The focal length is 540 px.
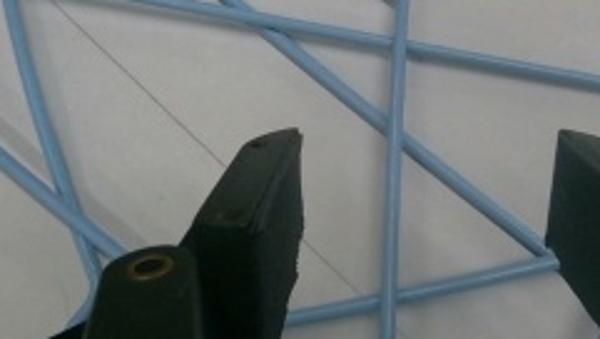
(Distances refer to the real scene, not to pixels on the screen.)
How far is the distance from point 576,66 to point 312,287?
116 mm

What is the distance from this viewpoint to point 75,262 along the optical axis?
0.181 metres

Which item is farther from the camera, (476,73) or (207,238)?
(476,73)

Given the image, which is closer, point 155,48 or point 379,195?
point 379,195

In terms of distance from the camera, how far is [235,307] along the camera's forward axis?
72mm

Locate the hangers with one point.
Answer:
[399, 95]

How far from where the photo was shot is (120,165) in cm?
18.9

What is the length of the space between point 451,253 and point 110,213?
0.359 ft

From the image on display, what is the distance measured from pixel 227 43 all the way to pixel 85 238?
0.079 m

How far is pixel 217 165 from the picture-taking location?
0.183 meters

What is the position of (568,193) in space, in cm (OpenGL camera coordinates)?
(4.5, -0.4, -8.5)

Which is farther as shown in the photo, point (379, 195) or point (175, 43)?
point (175, 43)

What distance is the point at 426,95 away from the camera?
179mm

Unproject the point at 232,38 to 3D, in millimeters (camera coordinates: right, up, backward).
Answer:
(-23, 47, -196)

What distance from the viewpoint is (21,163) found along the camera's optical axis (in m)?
0.194

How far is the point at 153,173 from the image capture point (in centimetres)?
18.6

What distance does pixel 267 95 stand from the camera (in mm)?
188

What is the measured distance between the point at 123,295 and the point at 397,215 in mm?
115
